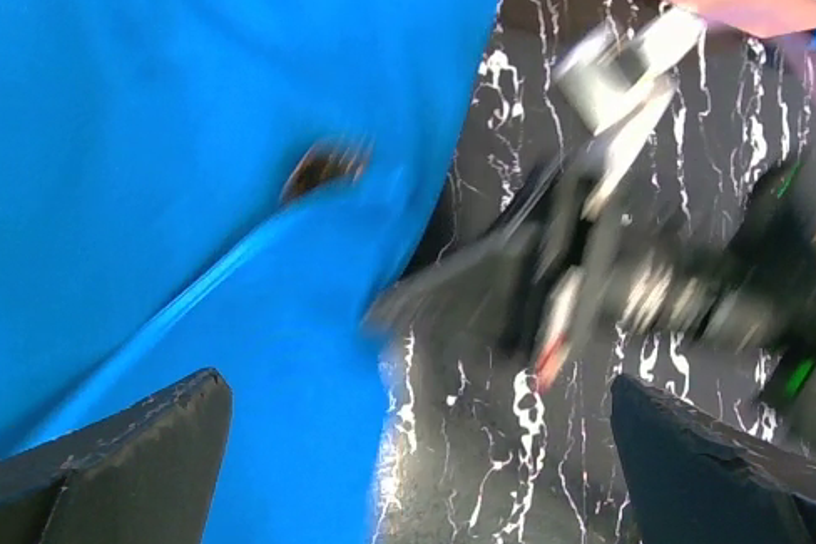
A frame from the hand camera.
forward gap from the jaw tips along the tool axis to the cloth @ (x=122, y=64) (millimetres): 153
